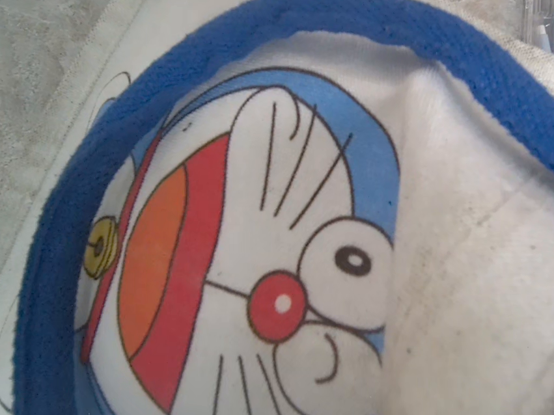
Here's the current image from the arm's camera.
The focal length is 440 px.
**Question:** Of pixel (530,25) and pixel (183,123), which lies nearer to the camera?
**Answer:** pixel (183,123)

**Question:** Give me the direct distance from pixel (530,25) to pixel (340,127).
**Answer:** roughly 28.8 cm

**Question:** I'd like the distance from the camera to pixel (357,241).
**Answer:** roughly 12.5 cm

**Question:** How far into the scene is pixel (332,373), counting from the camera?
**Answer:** roughly 12.0 cm

